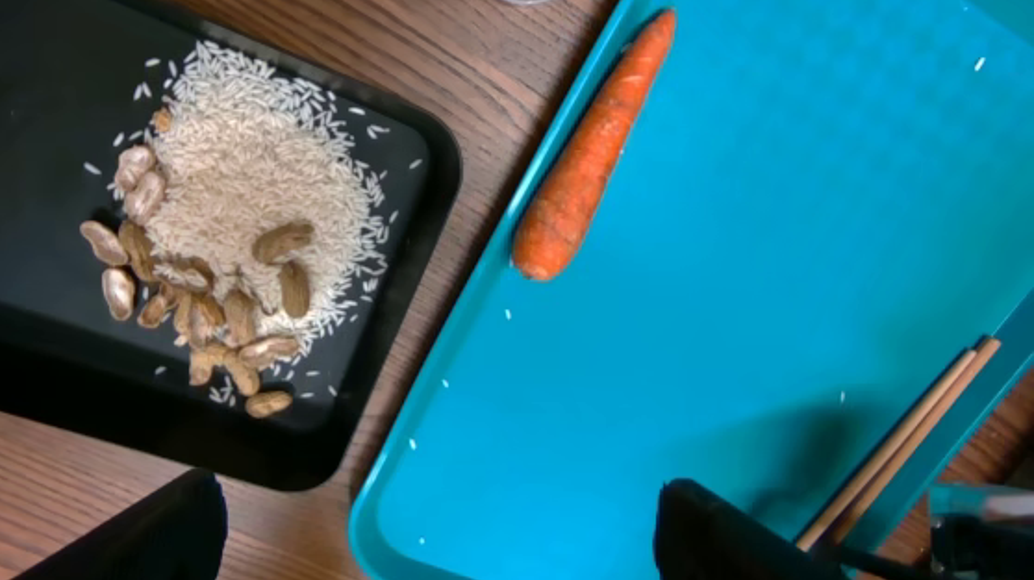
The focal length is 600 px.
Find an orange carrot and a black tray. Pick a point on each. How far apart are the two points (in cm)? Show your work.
Orange carrot: at (558, 215), depth ≈ 26.7 cm
Black tray: at (2, 43), depth ≈ 24.6 cm
Difference across the image ≈ 24.3 cm
Depth difference = 26.7 − 24.6 = 2.1 cm
Total distance = √(difference across the image² + depth difference²) = √(24.3² + 2.1²) = 24.4 cm
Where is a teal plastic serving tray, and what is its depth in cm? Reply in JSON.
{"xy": [805, 258], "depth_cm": 30.8}
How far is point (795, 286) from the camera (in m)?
0.313
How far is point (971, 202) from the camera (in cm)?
30.6
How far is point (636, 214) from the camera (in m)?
0.293
